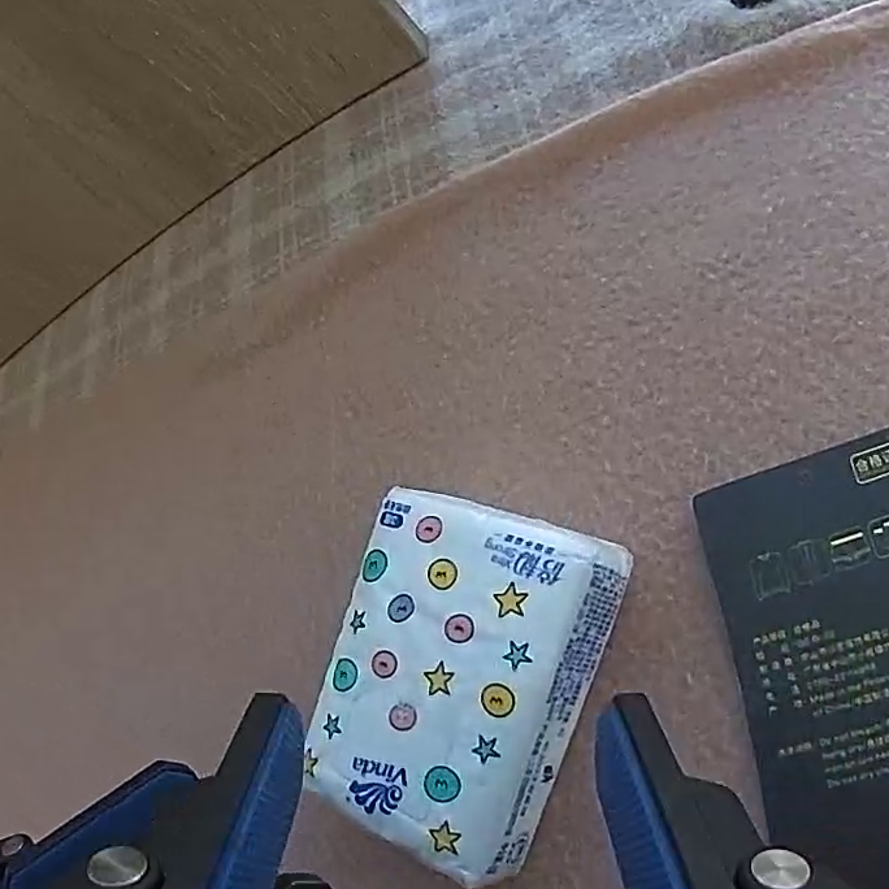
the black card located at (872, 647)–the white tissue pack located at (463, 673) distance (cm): 8.3
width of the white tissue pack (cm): 5.7
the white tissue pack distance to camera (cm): 15.8
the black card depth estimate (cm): 14.1
